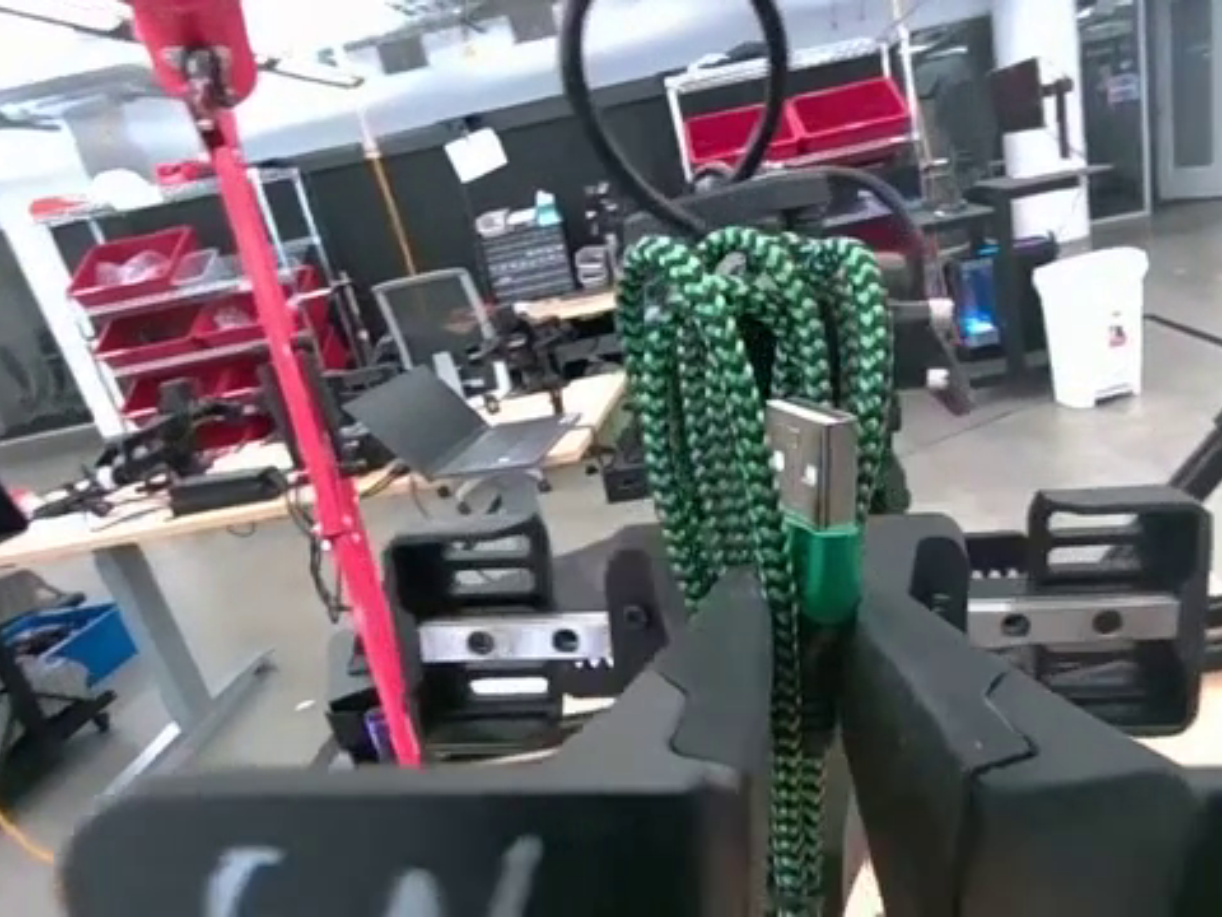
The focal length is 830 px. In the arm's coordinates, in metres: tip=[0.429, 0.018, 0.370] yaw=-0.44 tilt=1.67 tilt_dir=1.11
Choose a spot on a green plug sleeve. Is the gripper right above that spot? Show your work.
Green plug sleeve: pixel (818, 566)
Going straight down, the gripper lands at: (808, 610)
Error right in the image ≈ 0.002 m
Error up in the image ≈ -0.012 m (measured in the arm's xy plane; from this camera angle, the point appears above the landing spot)
Image right, in the arm's axes = (cos(yaw), sin(yaw)) = (cos(-0.44), sin(-0.44)) = (0.905, -0.426)
Image up, in the arm's axes = (-sin(yaw), cos(yaw)) = (0.426, 0.905)
Move = error right × image right + error up × image up = 0.002 × (0.905, -0.426) + (-0.012) × (0.426, 0.905) = (-0.003, -0.012) m
Goal = tip + move = (0.429, 0.018) + (-0.003, -0.012) = (0.426, 0.006) m
Length of the move = √((-0.003)² + (-0.012)²) = 0.012 m
Lined up (within 0.02 m)? 0.012 < 0.02, so yes
